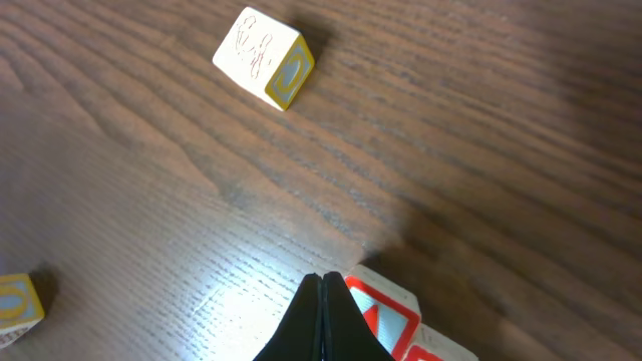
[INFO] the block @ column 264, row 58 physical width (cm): 4.0
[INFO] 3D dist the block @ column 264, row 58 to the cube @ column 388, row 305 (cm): 11.0
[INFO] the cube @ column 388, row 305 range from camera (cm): 11.6
